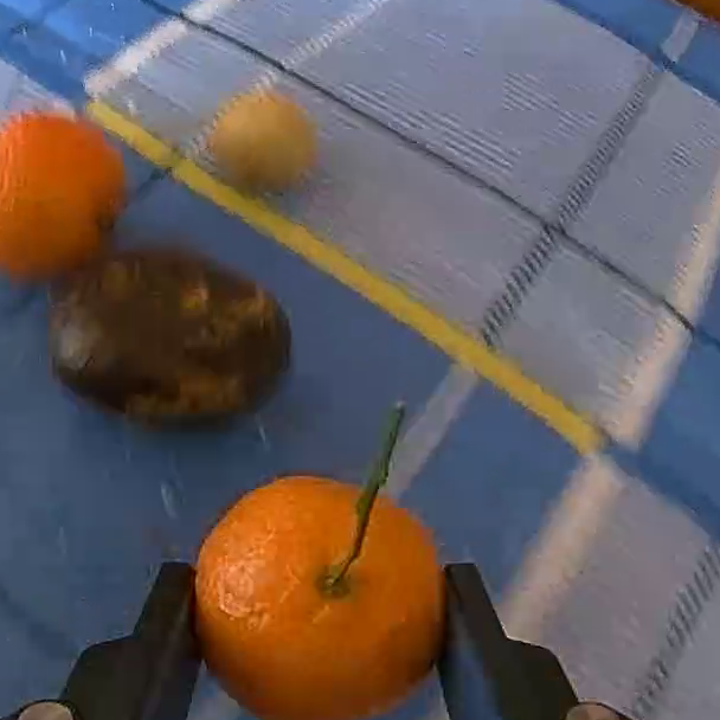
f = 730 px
**In terms of the image's left and right, which way does the orange at pixel (45, 188) go to reach the small yellow fruit at pixel (262, 140)?**
right

**Based on the image, is the small yellow fruit at pixel (262, 140) less than 1.1 cm across? Answer yes or no.**
No.

